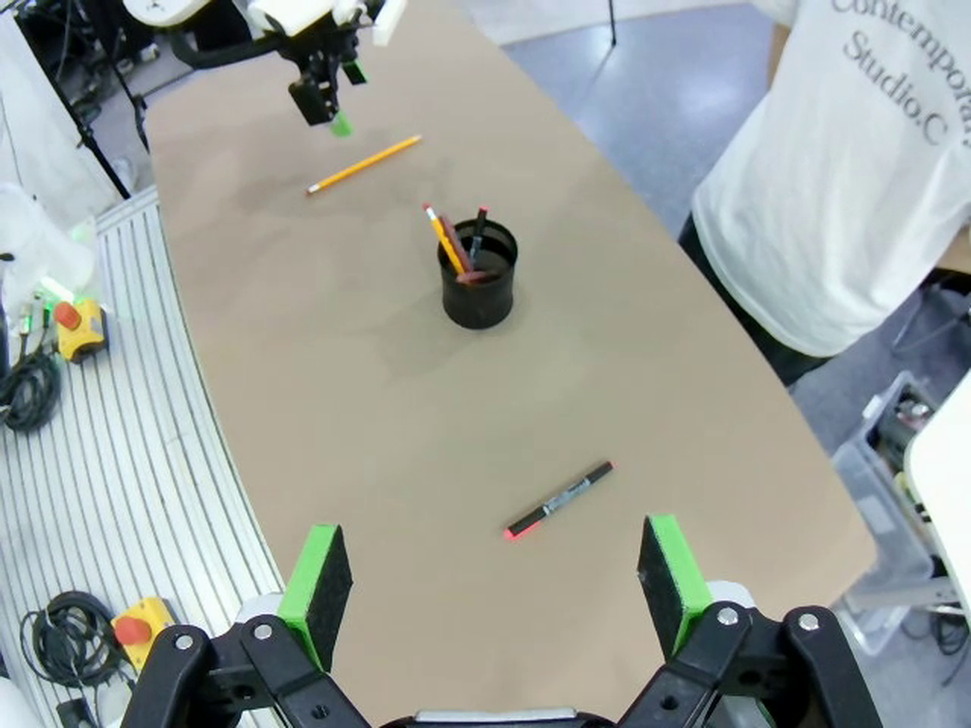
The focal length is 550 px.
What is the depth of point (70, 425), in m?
0.72
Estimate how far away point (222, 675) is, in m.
0.09
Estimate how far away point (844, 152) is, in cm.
48.9
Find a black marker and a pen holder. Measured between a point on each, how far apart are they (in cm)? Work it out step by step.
Black marker: at (559, 501), depth ≈ 54.6 cm
Pen holder: at (478, 288), depth ≈ 54.4 cm
Difference across the image ≈ 22.8 cm
Depth difference = 54.6 - 54.4 = 0.2 cm
Straight-line distance = sqrt(difference across the image^2 + depth difference^2) = sqrt(22.8^2 + 0.2^2) = 22.8 cm
